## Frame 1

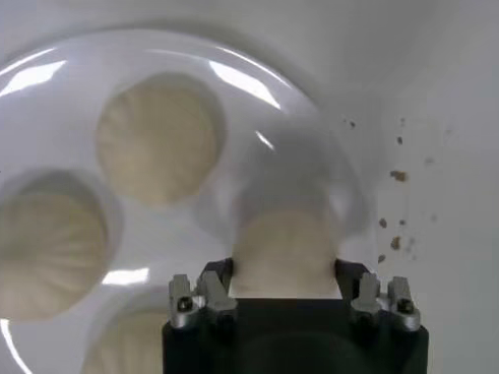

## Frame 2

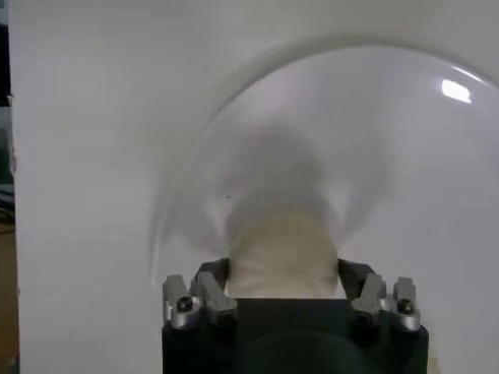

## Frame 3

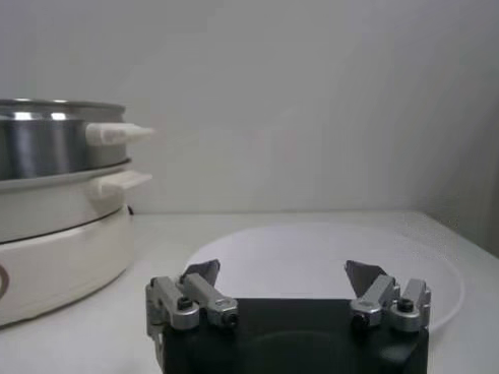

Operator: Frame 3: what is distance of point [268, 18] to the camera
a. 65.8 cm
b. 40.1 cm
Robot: a.
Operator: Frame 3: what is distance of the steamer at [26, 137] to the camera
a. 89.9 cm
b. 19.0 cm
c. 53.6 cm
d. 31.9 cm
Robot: d.
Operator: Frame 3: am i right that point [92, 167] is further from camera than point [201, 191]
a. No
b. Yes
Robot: a.
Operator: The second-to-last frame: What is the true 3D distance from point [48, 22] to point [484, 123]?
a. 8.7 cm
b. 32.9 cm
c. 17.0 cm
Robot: b.
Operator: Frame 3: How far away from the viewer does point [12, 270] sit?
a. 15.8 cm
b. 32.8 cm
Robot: b.
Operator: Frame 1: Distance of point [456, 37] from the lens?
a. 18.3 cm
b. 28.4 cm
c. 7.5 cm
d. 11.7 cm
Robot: b.
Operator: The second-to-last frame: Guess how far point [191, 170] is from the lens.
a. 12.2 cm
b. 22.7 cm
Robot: b.
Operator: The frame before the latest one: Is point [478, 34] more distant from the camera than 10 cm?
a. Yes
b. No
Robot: a.
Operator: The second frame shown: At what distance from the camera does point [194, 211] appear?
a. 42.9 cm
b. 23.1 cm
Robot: b.
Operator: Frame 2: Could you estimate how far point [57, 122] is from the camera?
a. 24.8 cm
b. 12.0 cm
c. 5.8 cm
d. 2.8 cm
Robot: a.
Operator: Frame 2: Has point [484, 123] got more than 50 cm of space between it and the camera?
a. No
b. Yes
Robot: a.
